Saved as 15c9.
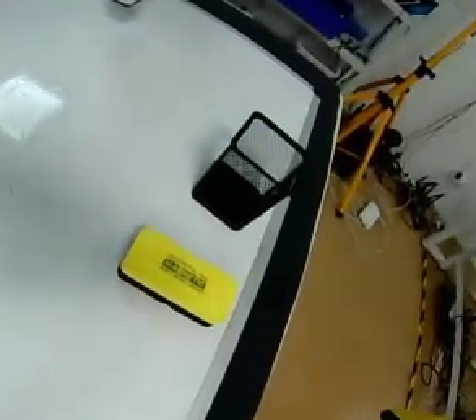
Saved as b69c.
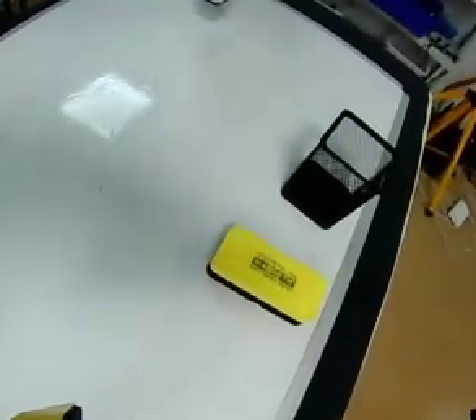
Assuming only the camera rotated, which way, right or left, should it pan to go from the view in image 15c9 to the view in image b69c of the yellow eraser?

left

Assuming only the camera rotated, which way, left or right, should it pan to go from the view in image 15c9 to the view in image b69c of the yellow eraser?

left

